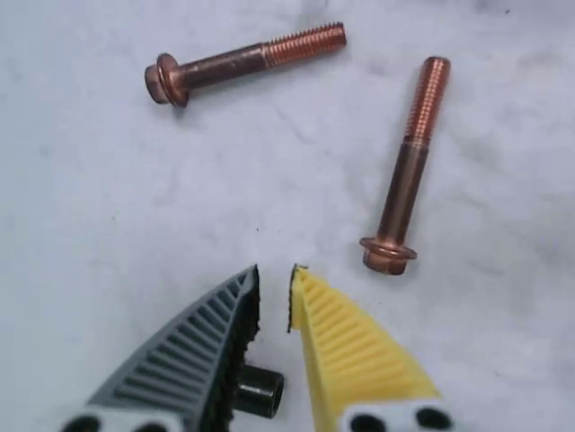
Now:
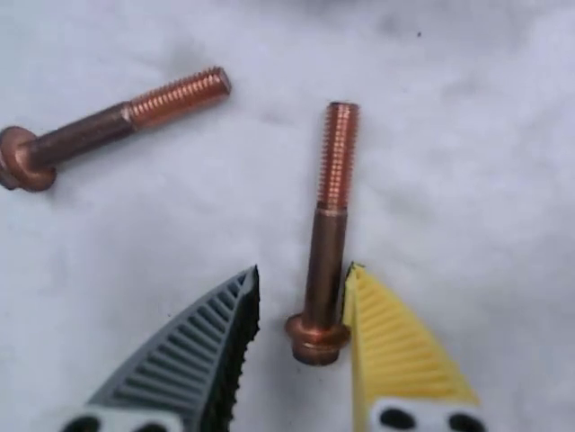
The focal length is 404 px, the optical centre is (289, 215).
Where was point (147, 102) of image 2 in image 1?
[281, 44]
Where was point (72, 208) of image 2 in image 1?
[196, 130]
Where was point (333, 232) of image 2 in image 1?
[415, 161]
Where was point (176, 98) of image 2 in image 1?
[305, 43]
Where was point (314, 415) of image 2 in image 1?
hidden
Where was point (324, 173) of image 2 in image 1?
[414, 113]
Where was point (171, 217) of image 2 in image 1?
[277, 145]
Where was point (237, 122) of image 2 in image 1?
[346, 70]
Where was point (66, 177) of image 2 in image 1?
[196, 103]
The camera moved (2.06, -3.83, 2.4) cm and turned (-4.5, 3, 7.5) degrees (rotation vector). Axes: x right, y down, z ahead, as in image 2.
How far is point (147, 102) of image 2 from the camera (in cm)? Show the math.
In image 1: (281, 44)
Lens distortion: small
Without the rotation = (281, 44) rotated by (4.5, -3, -7.5) degrees = (234, 9)
Parallax in y = 9 − 102 = -93 px
Pixels from centre = 9 − 215 = -206 px
Depth = (focal length × move down − pixels from centre × move ahead) ÷ parallax = (404 × (-3.83) − (-206) × 2.4) ÷ (-93) = (-1547.32 − (-494.4)) ÷ (-93) = -1052.92 ÷ (-93) = 11.3 cm
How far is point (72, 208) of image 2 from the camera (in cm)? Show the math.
In image 1: (196, 130)
Lens distortion: small
Without the rotation = (196, 130) rotated by (4.5, -3, -7.5) degrees = (159, 110)
Parallax in y = 110 − 208 = -98 px
Pixels from centre = 110 − 215 = -105 px
Depth = (focal length × move down − pixels from centre × move ahead) ÷ parallax = (404 × (-3.83) − (-105) × 2.4) ÷ (-98) = (-1547.32 − (-252)) ÷ (-98) = -1295.32 ÷ (-98) = 13.2 cm
